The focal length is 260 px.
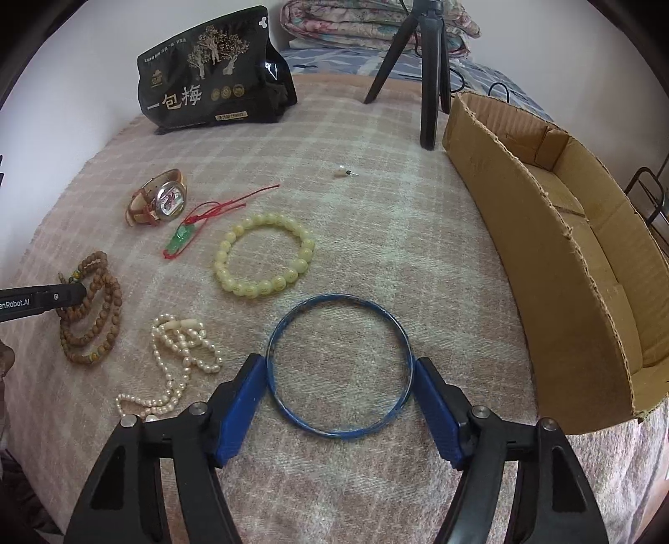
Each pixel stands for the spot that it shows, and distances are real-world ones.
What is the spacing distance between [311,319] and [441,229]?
0.10 metres

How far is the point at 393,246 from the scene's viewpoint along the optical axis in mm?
147

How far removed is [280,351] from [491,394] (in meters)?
0.11

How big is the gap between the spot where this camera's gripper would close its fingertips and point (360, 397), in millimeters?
26

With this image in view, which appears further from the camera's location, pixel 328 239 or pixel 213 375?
pixel 328 239

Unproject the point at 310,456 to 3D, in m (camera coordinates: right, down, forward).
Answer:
(-0.011, 0.072, 0.095)

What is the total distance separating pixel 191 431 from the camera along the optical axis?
6.1cm

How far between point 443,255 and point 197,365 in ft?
0.49

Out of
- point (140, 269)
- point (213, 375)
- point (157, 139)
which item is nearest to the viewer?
point (213, 375)

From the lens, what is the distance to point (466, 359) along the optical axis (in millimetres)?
114

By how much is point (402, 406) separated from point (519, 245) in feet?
0.34

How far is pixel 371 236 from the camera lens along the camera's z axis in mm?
151

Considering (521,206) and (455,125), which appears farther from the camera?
(455,125)

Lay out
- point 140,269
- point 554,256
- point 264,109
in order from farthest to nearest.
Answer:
point 264,109 → point 140,269 → point 554,256

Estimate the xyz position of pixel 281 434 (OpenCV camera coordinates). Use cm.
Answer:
(-2.4, 6.4, 9.9)

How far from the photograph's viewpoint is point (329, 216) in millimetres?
160

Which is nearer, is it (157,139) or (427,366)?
(427,366)

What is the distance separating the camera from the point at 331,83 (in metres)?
0.31

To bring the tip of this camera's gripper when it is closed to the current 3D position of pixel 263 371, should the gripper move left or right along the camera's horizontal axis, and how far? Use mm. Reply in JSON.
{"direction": "left", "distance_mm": 34}

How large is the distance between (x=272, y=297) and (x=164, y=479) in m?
0.12

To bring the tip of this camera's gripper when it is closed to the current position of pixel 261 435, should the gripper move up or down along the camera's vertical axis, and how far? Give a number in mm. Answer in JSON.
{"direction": "down", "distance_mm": 28}

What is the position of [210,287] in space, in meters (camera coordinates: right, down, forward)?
(-0.073, -0.002, 0.136)

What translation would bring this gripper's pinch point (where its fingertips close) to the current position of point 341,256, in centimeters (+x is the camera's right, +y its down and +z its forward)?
(0.2, -5.6, 1.5)

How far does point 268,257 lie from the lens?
145 millimetres

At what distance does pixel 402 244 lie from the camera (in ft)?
0.48

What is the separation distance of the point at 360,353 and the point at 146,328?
0.418 feet

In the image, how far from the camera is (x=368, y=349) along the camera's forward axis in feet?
0.39
